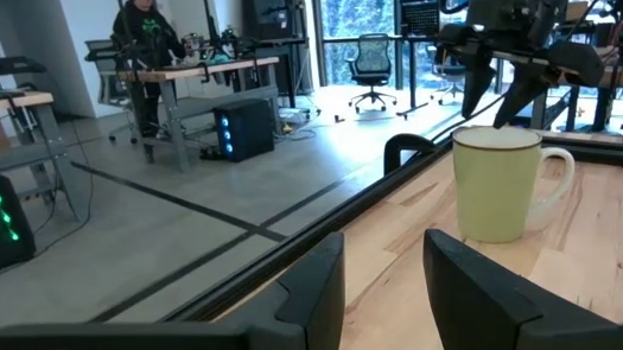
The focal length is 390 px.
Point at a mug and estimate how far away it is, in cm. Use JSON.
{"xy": [500, 154], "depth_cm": 39.3}
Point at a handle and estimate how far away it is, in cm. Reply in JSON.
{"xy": [547, 202], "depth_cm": 47.9}
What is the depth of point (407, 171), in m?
0.647
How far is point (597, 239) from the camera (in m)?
0.439
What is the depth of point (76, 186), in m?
2.580
